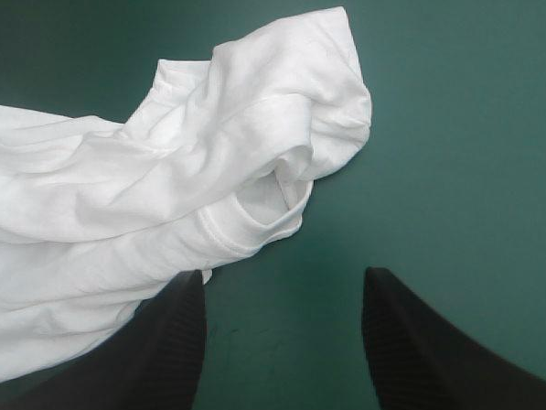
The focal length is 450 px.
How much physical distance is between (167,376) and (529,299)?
276 mm

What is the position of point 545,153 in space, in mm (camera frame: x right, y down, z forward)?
(180, -34, 299)

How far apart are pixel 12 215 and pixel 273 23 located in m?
0.226

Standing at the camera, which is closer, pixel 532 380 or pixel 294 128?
pixel 532 380

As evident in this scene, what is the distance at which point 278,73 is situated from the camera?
0.275 m

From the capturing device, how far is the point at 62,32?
1.090 ft

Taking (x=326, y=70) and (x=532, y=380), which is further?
(x=326, y=70)

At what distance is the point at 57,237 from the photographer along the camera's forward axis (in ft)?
1.047

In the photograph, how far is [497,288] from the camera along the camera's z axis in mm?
297

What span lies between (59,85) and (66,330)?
174 millimetres

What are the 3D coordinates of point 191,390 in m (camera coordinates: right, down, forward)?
(-0.019, 0.044, 0.110)

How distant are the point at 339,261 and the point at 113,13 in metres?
0.244

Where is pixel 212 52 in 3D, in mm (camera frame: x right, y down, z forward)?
(-44, -110, 322)

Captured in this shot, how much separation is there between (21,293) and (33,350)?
0.131 ft

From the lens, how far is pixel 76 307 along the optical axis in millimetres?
317

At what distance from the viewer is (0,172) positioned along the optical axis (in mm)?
328

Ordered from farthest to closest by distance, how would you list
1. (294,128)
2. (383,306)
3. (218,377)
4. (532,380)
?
(218,377)
(294,128)
(383,306)
(532,380)

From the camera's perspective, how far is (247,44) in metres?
0.297

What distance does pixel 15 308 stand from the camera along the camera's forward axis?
0.321 m

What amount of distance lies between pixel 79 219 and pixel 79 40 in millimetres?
132

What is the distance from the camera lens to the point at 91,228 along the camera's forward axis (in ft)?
1.026

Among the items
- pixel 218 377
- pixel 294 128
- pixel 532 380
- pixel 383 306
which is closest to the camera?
pixel 532 380
